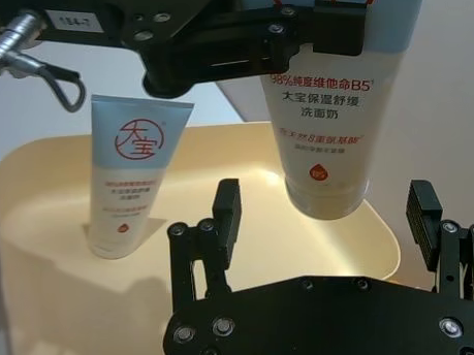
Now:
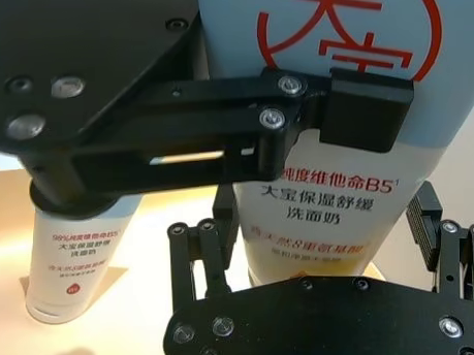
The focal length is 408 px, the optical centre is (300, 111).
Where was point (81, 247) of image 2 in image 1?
[127, 192]
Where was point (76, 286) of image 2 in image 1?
[125, 226]
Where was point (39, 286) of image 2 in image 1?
[97, 227]
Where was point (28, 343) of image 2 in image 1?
[91, 271]
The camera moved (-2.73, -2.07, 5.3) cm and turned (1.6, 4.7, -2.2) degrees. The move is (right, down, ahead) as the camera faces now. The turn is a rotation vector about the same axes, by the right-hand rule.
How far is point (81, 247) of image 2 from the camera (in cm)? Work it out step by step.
In image 1: (127, 192)
Lens distortion: small
With the camera's turn undone = (127, 192) rotated by (-1.6, -4.7, 2.2) degrees = (81, 200)
Disparity in y = 200 - 247 = -47 px
Pixels from centre = 200 - 111 = 89 px
Depth = (focal length * move down - pixels from centre * move ahead) / disparity = (408 * (-2.07) - 89 * 5.3) / (-47) = (-844.56 - 471.7) / (-47) = -1316.26 / (-47) = 28.0 cm
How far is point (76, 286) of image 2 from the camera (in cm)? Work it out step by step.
In image 1: (125, 226)
Lens distortion: small
With the camera's turn undone = (125, 226) rotated by (-1.6, -4.7, 2.2) degrees = (77, 236)
Disparity in y = 236 - 286 = -50 px
Pixels from centre = 236 - 111 = 125 px
Depth = (focal length * move down - pixels from centre * move ahead) / disparity = (408 * (-2.07) - 125 * 5.3) / (-50) = (-844.56 - 662.5) / (-50) = -1507.06 / (-50) = 30.1 cm
